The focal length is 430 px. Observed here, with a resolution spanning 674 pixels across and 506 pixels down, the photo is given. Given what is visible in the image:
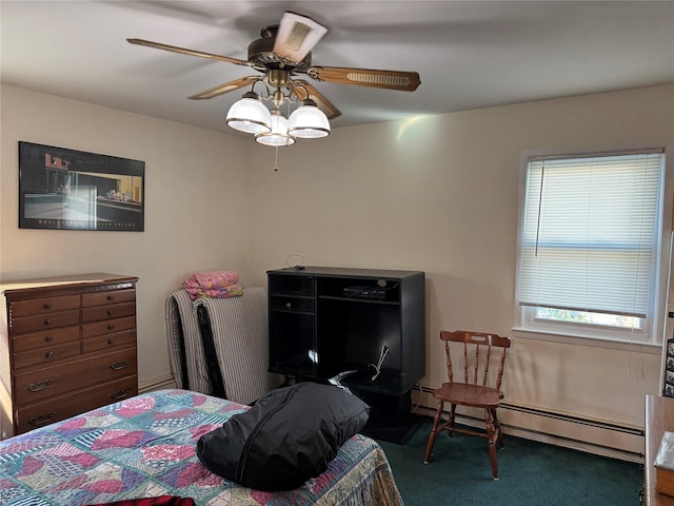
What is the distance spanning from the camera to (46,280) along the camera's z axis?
8.94ft

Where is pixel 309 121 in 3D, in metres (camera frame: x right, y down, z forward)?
(-0.12, -0.58, 1.91)

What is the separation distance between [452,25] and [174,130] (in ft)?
8.42

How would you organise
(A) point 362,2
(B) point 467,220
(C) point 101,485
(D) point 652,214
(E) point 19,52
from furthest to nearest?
(B) point 467,220, (D) point 652,214, (E) point 19,52, (A) point 362,2, (C) point 101,485

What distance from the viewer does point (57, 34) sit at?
2002 mm

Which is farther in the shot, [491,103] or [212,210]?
[212,210]

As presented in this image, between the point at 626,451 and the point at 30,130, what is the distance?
171 inches

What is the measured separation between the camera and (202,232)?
393 centimetres

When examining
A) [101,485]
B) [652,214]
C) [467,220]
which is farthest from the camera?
[467,220]

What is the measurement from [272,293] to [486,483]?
2045mm

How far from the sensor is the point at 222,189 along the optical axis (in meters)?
4.11

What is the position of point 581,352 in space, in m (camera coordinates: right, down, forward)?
(1.65, 0.67, 2.92)

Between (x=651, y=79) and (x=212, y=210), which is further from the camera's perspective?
(x=212, y=210)

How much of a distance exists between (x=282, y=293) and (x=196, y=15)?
7.37 ft

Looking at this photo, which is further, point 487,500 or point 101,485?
point 487,500

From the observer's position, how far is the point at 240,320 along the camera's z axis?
3711 mm

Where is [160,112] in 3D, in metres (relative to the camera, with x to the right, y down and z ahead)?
(-1.36, -1.08, 3.34)

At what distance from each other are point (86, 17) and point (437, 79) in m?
1.81

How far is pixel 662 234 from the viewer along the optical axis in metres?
2.66

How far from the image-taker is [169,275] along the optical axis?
144 inches

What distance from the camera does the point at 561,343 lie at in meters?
2.98

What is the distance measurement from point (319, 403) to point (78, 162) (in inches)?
98.8

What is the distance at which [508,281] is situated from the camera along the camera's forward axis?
10.4 feet
